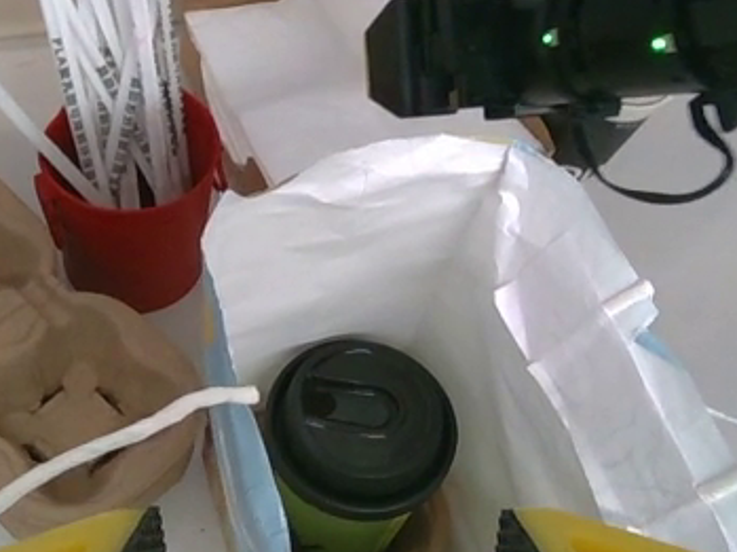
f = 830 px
Query: In three-dimensional space, how far apart are the point at <13, 140> and the point at <174, 240>? In inches, please. Reply in plain English.
Result: The direct distance between the point at <13, 140> and the point at <174, 240> works out to 7.0 in.
Query: Please report the distance between the lens and the point at <13, 140>. In inches, please. Reply in plain English.
Result: Seen from the camera, the point at <13, 140> lies at a depth of 22.0 in.
Query: What's the range from the camera to the point at <127, 358>? In inches, please. Reply in plain English.
Result: The camera sees the point at <127, 358> at a depth of 16.4 in.
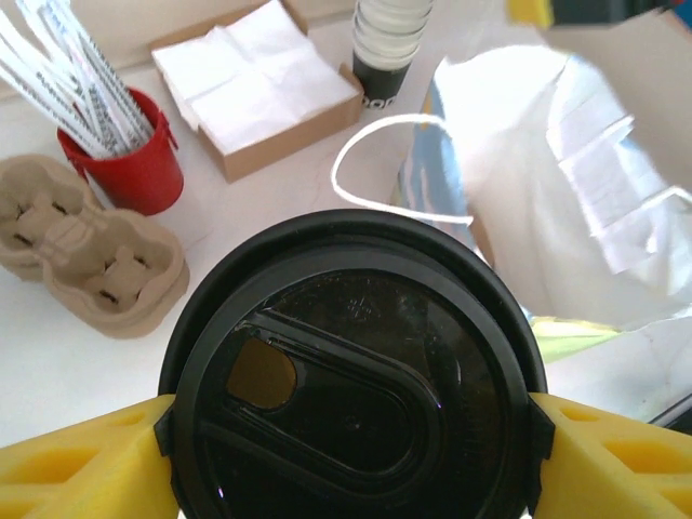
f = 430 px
Query: In three-dimensional space, how far apart are the point at <42, 185> and the point at <491, 149>? In inches, please. Reply in plain English.
Result: The direct distance between the point at <42, 185> and the point at <491, 149> works out to 18.2 in.
Query: Please report the distance between the lens and the point at <235, 198>. In inches, please. Reply in plain English.
Result: Seen from the camera, the point at <235, 198> lies at a depth of 21.1 in.
Query: What's the range from the camera to the point at <491, 149>? In inches, please. Reply in plain English.
Result: The camera sees the point at <491, 149> at a depth of 17.0 in.
